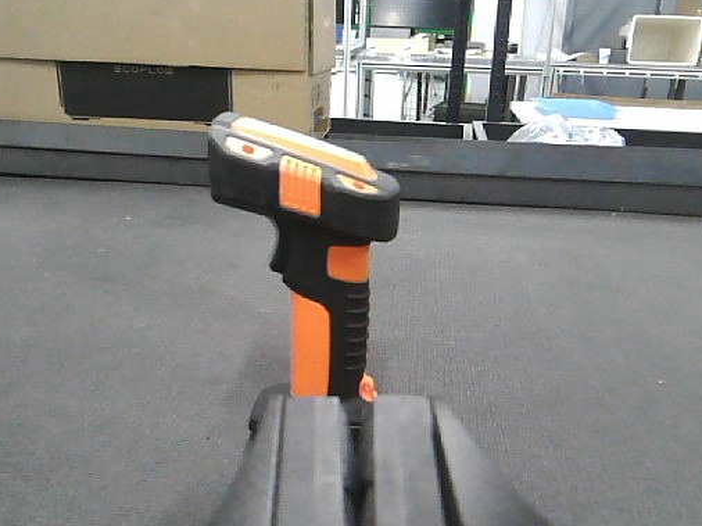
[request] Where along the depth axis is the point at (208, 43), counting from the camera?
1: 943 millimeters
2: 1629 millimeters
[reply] 1
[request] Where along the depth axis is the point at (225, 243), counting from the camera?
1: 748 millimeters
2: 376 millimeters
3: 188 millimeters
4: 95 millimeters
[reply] 1
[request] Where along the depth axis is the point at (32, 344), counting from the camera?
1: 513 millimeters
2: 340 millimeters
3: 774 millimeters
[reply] 1
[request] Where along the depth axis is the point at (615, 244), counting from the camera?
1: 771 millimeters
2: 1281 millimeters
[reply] 1
